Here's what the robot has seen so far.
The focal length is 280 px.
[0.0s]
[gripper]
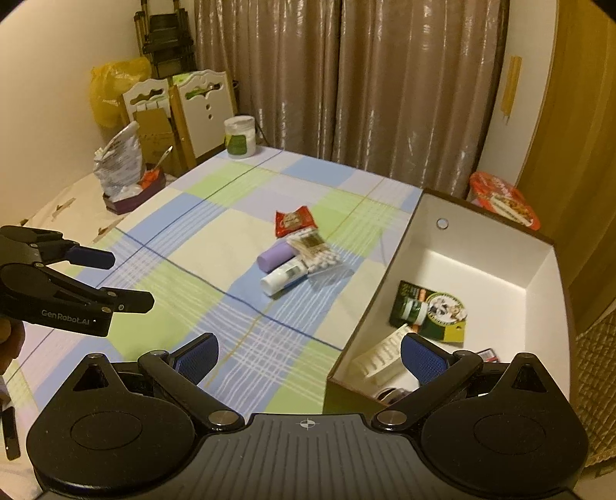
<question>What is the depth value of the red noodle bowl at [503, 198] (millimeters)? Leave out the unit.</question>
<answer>447</answer>
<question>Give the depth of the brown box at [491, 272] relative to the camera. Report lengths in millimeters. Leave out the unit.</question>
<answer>426</answer>
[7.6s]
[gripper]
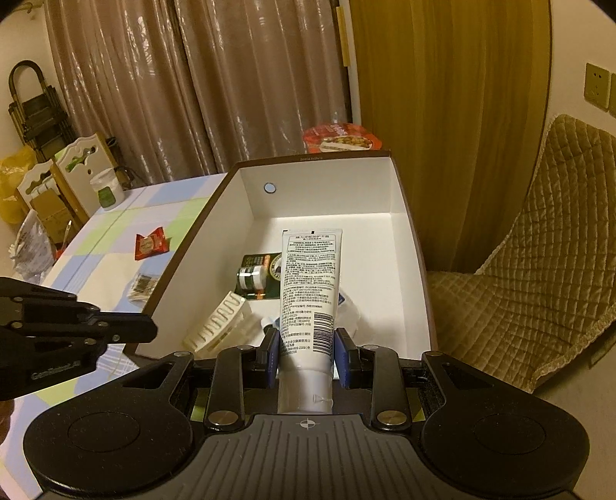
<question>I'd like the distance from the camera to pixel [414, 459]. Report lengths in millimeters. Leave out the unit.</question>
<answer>43</answer>
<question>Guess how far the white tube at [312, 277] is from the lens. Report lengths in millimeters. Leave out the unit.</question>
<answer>158</answer>
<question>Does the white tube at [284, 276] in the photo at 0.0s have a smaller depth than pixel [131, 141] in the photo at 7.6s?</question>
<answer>Yes.</answer>
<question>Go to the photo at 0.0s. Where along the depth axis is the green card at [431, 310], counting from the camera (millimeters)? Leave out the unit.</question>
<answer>384</answer>
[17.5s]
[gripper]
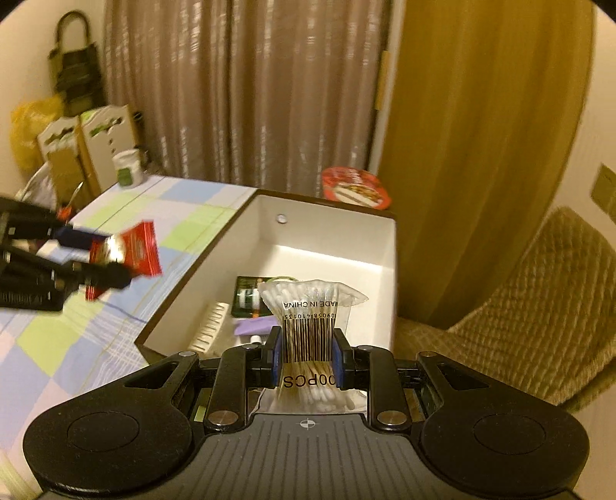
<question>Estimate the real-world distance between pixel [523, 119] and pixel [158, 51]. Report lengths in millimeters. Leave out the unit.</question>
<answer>1819</answer>
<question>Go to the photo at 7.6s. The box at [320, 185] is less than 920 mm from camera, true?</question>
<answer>Yes.</answer>
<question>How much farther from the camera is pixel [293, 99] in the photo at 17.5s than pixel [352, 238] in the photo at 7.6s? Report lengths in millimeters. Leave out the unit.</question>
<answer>920</answer>
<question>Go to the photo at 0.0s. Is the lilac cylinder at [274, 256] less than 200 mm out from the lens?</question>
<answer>No.</answer>
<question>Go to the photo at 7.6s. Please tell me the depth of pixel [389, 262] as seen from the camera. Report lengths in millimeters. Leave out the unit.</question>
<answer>388</answer>
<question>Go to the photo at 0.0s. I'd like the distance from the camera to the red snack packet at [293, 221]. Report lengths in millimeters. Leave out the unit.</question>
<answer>491</answer>
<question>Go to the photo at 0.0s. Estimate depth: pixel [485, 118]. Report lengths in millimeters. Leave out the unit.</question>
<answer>1033</answer>
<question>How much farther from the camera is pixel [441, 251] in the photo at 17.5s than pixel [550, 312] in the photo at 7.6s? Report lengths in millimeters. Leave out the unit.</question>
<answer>317</answer>
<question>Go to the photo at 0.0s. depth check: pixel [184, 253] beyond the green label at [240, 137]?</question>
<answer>No.</answer>
